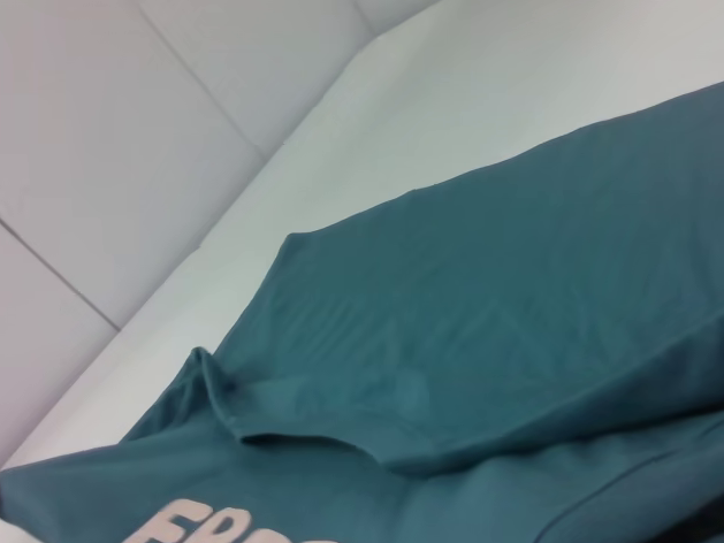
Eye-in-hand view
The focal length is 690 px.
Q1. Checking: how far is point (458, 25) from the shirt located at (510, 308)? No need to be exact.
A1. About 0.72 m

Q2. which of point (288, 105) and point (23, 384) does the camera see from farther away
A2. Point (288, 105)

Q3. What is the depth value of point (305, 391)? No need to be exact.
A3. About 0.51 m

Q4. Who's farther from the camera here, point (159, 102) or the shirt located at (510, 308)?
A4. Point (159, 102)

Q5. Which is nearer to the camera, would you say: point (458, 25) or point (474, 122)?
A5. Point (474, 122)

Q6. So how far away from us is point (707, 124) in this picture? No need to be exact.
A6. About 0.44 m

